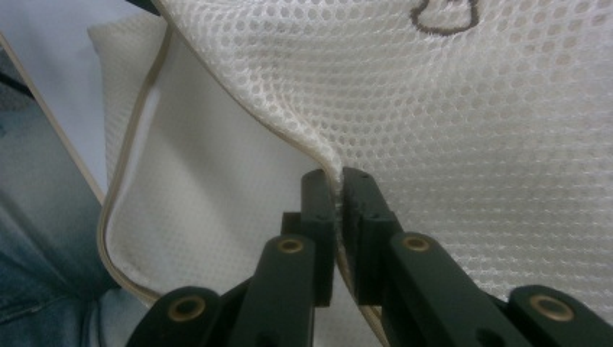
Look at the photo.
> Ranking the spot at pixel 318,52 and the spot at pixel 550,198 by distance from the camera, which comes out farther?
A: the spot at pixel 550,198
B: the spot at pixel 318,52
B: the spot at pixel 318,52
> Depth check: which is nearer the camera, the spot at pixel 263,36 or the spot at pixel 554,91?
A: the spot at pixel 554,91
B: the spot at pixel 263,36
A: the spot at pixel 554,91
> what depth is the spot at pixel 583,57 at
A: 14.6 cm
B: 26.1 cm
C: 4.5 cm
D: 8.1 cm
D: 8.1 cm
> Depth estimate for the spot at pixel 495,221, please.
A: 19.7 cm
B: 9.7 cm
B: 9.7 cm
